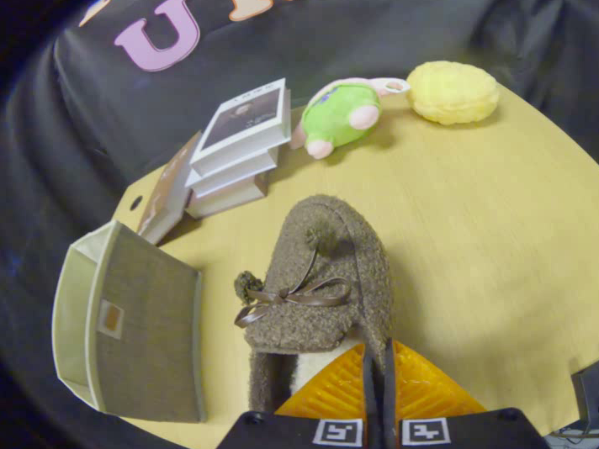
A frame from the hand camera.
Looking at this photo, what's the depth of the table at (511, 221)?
~10.1 inches
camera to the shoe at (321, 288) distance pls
~5.9 inches
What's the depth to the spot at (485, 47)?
~18.3 inches
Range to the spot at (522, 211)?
~10.1 inches
